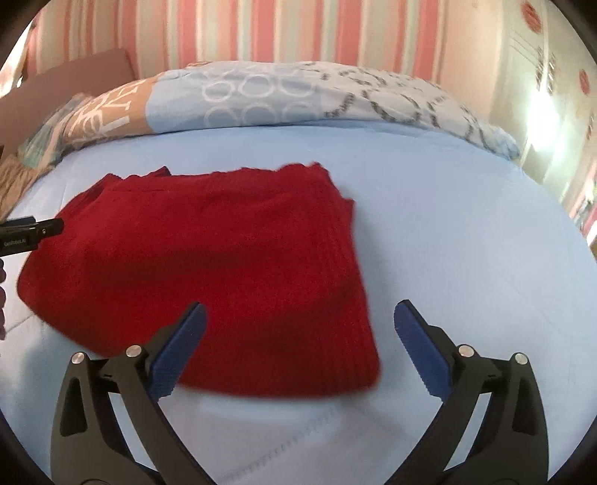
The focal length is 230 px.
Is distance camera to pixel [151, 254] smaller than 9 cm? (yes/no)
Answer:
No.
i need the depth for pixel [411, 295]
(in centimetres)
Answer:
19.4 cm.
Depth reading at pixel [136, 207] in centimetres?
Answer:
22.5 cm.
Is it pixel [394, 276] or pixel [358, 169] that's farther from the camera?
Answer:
Pixel [358, 169].
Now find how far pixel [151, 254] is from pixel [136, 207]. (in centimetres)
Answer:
8.7 cm.
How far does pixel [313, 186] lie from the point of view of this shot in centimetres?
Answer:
25.0 cm.
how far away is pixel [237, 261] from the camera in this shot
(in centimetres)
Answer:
18.1 cm.
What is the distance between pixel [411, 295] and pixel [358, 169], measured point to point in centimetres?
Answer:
23.6 cm.
